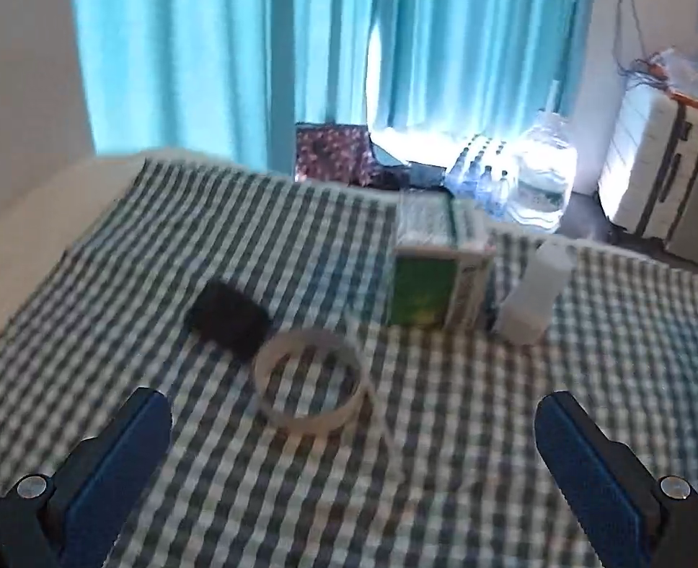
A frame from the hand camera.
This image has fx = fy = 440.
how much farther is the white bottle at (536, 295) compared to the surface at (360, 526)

75 millimeters, approximately.

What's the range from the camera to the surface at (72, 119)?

510 millimeters.

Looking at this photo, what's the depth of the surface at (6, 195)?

Roughly 439 millimeters.

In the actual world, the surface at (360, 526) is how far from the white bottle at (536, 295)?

I'd say 216 millimeters.

